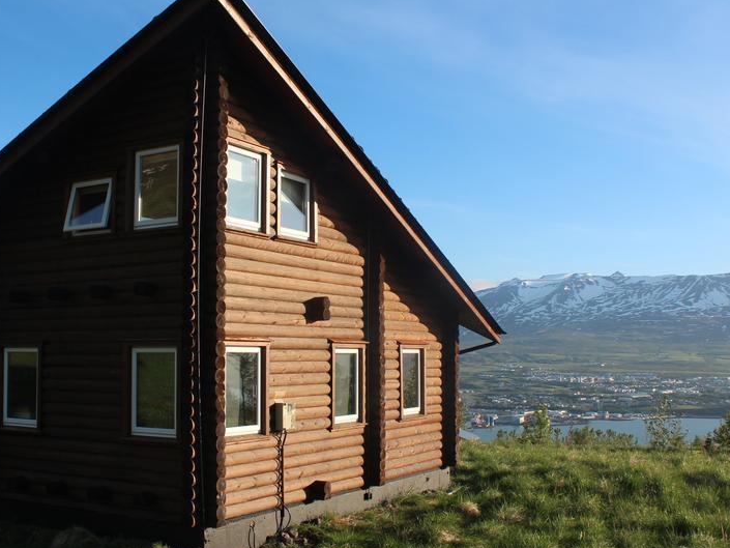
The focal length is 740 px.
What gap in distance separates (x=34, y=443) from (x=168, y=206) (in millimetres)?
5075

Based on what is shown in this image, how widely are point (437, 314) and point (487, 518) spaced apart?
573 cm

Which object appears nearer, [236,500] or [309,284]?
[236,500]

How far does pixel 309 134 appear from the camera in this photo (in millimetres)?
13555

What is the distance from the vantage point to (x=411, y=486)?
15872 millimetres

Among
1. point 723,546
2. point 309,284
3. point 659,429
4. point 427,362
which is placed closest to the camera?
point 723,546

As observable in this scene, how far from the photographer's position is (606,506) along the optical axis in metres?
13.7

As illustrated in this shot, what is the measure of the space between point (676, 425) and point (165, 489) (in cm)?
5388

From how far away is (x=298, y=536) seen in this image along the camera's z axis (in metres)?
12.0

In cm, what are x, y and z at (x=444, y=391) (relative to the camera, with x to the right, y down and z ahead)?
(192, 284, 1790)

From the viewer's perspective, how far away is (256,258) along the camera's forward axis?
1218cm

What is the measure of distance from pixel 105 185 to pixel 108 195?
273mm

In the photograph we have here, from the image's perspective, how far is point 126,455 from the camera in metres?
11.6

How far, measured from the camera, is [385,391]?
15.4 meters

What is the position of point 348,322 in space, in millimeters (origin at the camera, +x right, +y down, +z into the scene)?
(-332, 963, 14544)

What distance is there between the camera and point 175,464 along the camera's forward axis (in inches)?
437

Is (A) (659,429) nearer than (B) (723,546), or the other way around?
(B) (723,546)

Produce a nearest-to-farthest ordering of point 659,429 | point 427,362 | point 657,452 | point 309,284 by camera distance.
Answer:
point 309,284, point 427,362, point 657,452, point 659,429

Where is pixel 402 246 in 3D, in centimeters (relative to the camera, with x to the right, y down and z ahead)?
(81, -60, 1623)

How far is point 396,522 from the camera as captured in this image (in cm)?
1279

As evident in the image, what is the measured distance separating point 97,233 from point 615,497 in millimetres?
10726

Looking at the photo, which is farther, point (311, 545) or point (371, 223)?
point (371, 223)

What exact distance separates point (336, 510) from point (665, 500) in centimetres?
610
